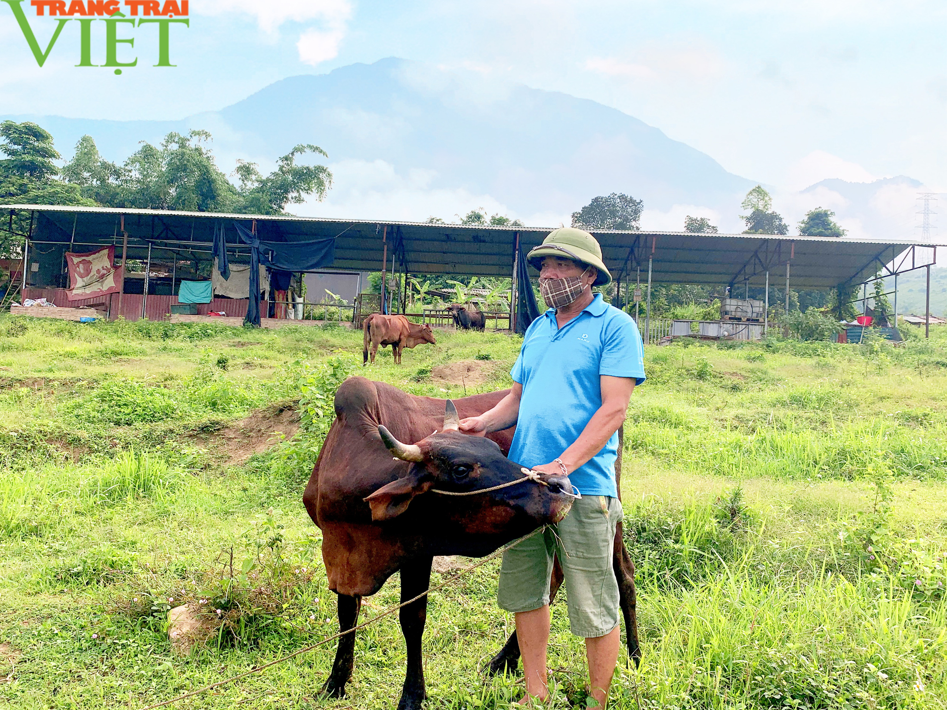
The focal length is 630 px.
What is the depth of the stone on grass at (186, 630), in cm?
338.7
